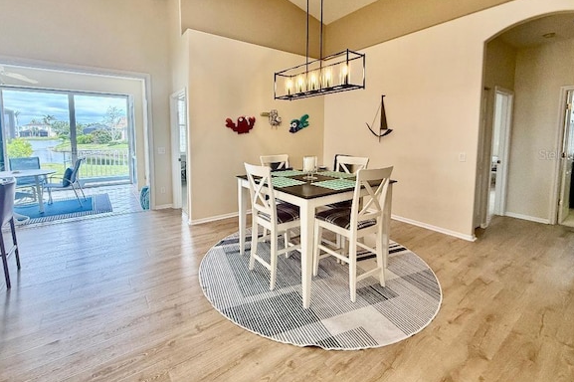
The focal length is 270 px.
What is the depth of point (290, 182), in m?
2.699
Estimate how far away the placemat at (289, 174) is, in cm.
321.4
